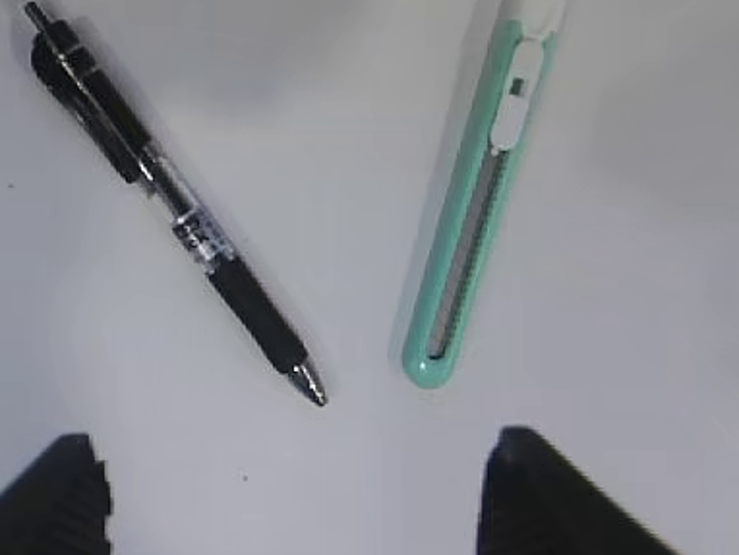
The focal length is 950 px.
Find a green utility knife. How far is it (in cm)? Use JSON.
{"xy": [532, 6], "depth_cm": 28.7}
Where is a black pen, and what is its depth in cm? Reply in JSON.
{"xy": [64, 64], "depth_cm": 27.2}
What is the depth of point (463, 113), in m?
0.297
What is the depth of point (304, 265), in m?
0.296
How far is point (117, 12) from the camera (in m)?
0.281
